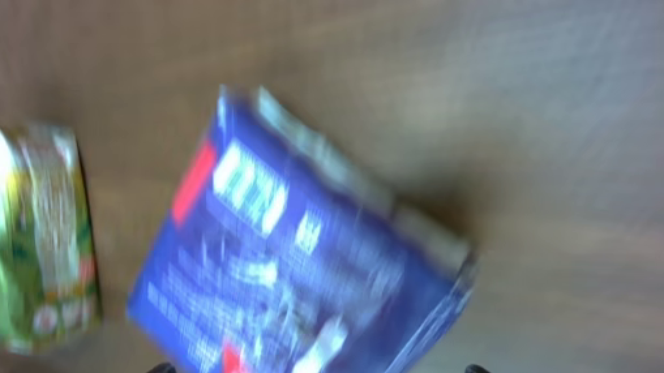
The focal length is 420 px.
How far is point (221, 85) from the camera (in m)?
0.234
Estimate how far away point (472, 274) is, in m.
0.196
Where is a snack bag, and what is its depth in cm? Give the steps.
Pixel: (21, 162)
Edges: (14, 127), (56, 342)
Span in the image = sqrt((56 - 14)^2 + (342 - 127)^2) = 219 px
Actual span ≈ 13.3 cm
Distance = focal length * actual span / span in the image = 420 * 13.3 / 219 = 25.5 cm
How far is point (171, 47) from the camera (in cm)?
24.2
